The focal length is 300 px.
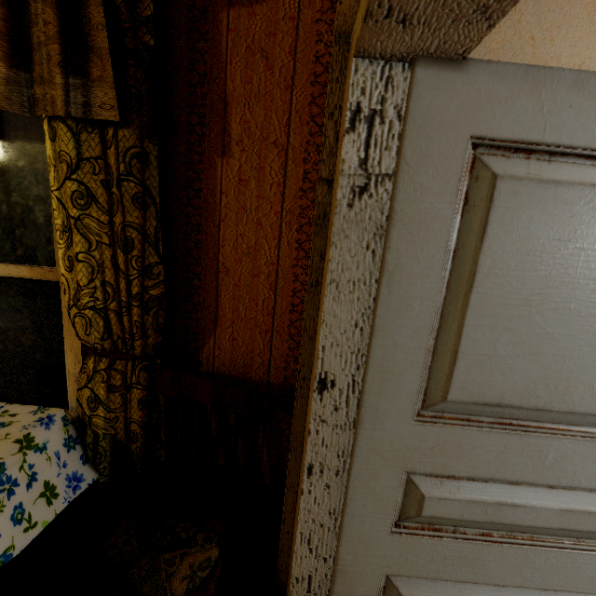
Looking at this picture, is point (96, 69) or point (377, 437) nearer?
point (377, 437)

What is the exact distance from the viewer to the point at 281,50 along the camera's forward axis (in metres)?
1.16

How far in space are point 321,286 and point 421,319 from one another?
29cm

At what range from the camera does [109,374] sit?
51.4 inches

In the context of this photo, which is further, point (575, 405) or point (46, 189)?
point (46, 189)

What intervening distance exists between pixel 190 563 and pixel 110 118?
5.06ft

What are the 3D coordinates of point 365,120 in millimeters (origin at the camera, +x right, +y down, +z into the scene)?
(151, -396, 665)

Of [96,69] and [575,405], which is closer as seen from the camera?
[575,405]

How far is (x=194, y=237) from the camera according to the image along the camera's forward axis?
1.32 meters

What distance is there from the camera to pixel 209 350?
4.69ft

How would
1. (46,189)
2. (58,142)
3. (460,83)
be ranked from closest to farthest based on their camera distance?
(460,83), (58,142), (46,189)

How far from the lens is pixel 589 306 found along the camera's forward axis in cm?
71

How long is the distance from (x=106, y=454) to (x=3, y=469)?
404 millimetres

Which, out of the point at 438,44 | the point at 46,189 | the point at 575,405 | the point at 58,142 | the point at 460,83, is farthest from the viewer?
the point at 46,189

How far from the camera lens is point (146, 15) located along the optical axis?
3.34 feet

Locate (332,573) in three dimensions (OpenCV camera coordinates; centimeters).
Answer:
(11, 86, 93)

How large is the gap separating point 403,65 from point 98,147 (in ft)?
3.55

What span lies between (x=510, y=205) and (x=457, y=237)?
12 cm

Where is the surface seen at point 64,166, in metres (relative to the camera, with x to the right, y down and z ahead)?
(-0.85, -0.48, 1.08)

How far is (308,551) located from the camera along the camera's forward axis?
0.92m

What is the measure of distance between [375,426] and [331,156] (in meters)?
0.73

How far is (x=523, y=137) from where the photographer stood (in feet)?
2.09

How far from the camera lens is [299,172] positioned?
1.25 m
